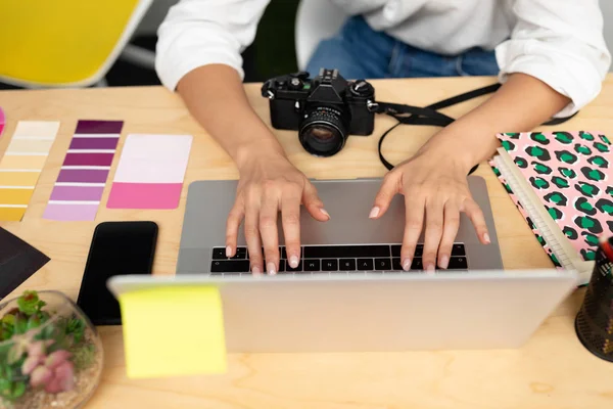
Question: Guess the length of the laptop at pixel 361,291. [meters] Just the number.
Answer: 0.385

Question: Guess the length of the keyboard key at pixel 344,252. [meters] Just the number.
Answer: 0.083

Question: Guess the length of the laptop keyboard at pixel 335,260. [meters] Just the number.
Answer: 0.249

